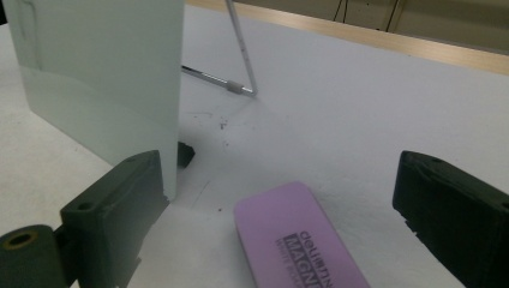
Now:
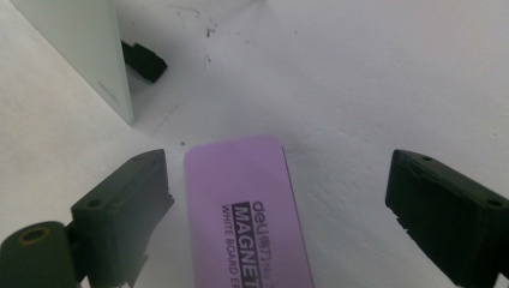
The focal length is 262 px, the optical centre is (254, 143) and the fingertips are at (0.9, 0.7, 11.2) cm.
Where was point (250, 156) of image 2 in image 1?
[286, 199]
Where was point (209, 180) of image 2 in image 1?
[259, 223]
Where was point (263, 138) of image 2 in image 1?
[292, 184]
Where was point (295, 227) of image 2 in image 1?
[340, 245]
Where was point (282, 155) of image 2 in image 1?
[311, 194]
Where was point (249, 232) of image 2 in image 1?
[304, 257]
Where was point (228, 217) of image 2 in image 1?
[283, 249]
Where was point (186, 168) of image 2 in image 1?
[237, 217]
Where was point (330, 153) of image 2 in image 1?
[343, 195]
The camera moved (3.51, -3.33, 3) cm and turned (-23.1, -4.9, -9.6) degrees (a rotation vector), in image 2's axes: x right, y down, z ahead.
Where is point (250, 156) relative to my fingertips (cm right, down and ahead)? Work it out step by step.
Match in image 1: (286, 199)
Lens distortion: small
Without the rotation = (286, 199) rotated by (23.1, 4.9, 9.6) degrees = (308, 99)
Parallax in x = 308 − 250 = 58 px
Pixels from centre = 308 − 254 = 54 px
Depth = (focal length × move right − pixels from centre × move ahead) ÷ parallax = (262 × 3.51 − 54 × 3) ÷ 58 = (919.62 − 162) ÷ 58 = 757.62 ÷ 58 = 13.1 cm
Right of the camera = (x − centre x) × depth ÷ focal length = (250 − 254) × 13.1 ÷ 262 = -0.2 cm
Down from the camera = (y − centre y) × depth ÷ focal length = (156 − 143) × 13.1 ÷ 262 = 0.6 cm
From the fingertips = (right, down, depth) − fingertips = (-0.2, 0.6, 13.1) − (0.9, 0.7, 11.2) = (-1.1, -0.1, 1.9) cm
Would closing now pinch that exact spot? no
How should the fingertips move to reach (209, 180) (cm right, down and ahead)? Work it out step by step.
Match in image 1: (259, 223)
Lens distortion: small
Without the rotation = (259, 223) rotated by (23.1, 4.9, 9.6) degrees = (277, 117)
Parallax in x = 277 − 209 = 68 px
Pixels from centre = 277 − 254 = 23 px
Depth = (focal length × move right − pixels from centre × move ahead) ÷ parallax = (262 × 3.51 − 23 × 3) ÷ 68 = (919.62 − 69) ÷ 68 = 850.62 ÷ 68 = 12.5 cm
Right of the camera = (x − centre x) × depth ÷ focal length = (209 − 254) × 12.5 ÷ 262 = -2.1 cm
Down from the camera = (y − centre y) × depth ÷ focal length = (180 − 143) × 12.5 ÷ 262 = 1.8 cm
From the fingertips = (right, down, depth) − fingertips = (-2.1, 1.8, 12.5) − (0.9, 0.7, 11.2) = (-3.0, 1.1, 1.3) cm
Would closing now pinch that exact spot? maybe
